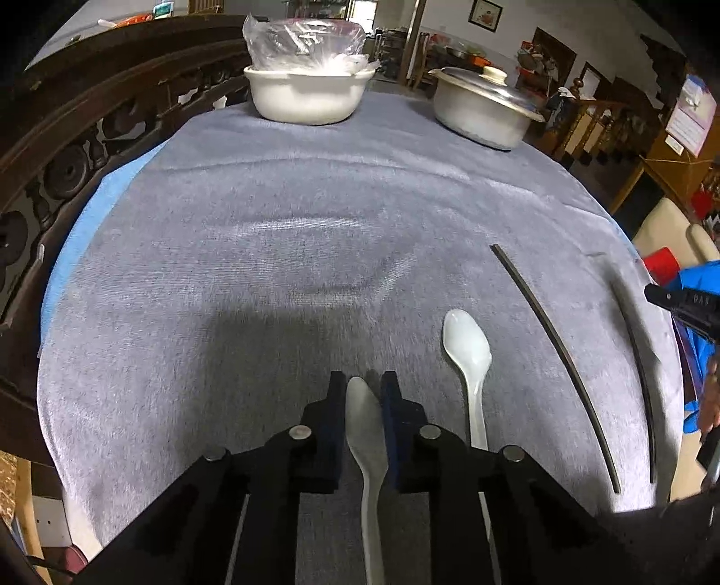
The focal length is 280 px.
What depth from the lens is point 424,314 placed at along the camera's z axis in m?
0.17

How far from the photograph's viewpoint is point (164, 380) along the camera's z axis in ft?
0.39

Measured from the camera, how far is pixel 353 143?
0.28 meters

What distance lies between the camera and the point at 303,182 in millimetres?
225

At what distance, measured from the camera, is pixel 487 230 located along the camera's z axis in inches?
8.99

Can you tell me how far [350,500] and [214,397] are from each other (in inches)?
3.27

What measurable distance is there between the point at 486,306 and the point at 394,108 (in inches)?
17.11

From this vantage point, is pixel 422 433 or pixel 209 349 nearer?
pixel 422 433

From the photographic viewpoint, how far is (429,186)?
25.3cm

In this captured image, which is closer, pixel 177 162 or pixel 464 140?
pixel 177 162

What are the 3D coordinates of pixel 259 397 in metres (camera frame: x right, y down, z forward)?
(-0.050, 0.044, 0.126)

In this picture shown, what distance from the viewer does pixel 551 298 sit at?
0.20 m

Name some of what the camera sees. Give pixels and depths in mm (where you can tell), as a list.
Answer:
- white plastic spoon (366, 418): 123 mm
- lid (466, 78)
- grey cloth (269, 269): 168 mm
- white bowl (308, 94): 256 mm

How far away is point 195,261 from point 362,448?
156 mm

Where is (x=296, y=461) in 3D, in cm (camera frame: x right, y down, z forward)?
(-1.8, 4.4, 6.9)

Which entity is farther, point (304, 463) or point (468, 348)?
point (468, 348)

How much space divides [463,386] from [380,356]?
0.05m

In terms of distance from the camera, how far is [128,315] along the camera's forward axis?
132mm
